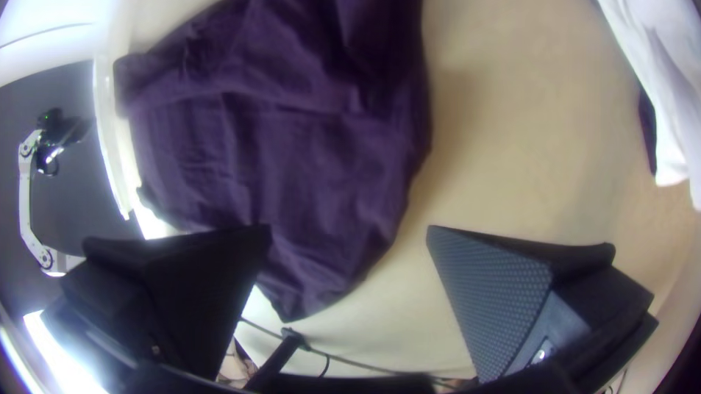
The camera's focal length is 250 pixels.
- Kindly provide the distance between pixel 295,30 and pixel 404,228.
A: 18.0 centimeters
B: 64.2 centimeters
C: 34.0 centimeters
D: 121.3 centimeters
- A
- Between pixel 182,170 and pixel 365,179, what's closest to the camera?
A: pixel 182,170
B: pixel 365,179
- B
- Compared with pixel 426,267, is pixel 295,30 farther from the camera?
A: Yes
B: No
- B
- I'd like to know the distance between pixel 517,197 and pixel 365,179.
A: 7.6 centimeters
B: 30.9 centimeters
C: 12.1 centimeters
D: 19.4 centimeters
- C
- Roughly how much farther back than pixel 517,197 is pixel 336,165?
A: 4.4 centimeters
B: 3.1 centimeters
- A
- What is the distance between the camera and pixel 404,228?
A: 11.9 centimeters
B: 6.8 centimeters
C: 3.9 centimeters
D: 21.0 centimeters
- D
